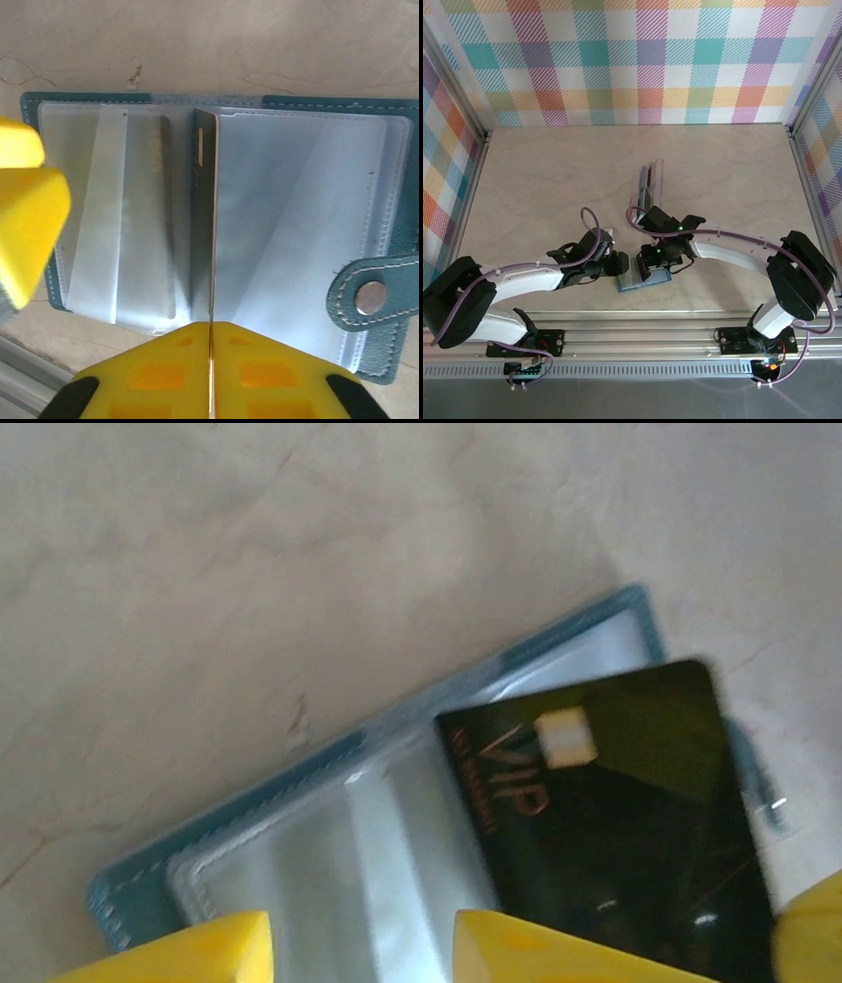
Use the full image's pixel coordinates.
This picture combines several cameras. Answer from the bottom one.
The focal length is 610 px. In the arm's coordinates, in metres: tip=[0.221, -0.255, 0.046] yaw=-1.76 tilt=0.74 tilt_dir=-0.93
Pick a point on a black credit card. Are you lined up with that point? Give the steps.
Black credit card: pixel (614, 818)
Where the gripper would land if lowered vertically: (281, 903)
Error right in the picture ≈ 0.057 m
Error up in the picture ≈ 0.016 m
Picture right, in the arm's axes = (cos(yaw), sin(yaw)) = (cos(-1.76), sin(-1.76)) = (-0.188, -0.982)
Picture up, in the arm's axes = (-sin(yaw), cos(yaw)) = (0.982, -0.188)
Move = error right × picture right + error up × picture up = 0.057 × (-0.188, -0.982) + 0.016 × (0.982, -0.188) = (0.005, -0.059) m
Goal = tip + move = (0.221, -0.255) + (0.005, -0.059) = (0.226, -0.314) m
Length of the move = √(0.005² + (-0.059)²) = 0.059 m
Lined up (within 0.02 m)? 0.059 ≥ 0.02, so no
